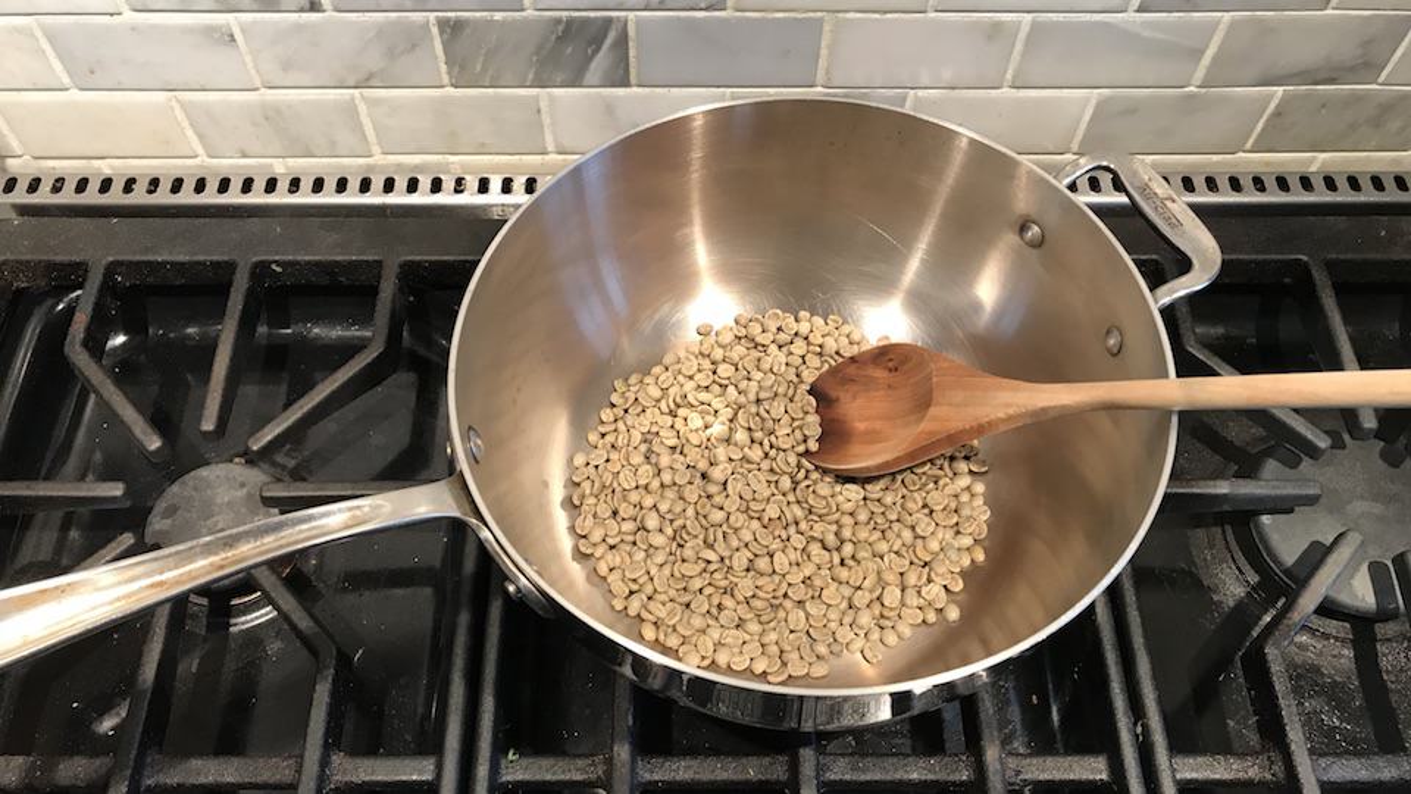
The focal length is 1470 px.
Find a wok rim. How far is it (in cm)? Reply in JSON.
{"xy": [741, 680], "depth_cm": 61.2}
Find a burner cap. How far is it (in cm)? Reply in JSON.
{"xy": [209, 510], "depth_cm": 71.5}
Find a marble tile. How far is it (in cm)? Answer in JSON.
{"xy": [147, 53], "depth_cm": 79.5}
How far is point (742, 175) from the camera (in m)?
0.811
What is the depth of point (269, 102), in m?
0.827
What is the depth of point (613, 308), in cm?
82.6
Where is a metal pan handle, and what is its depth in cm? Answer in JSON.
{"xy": [1158, 219], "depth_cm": 72.5}
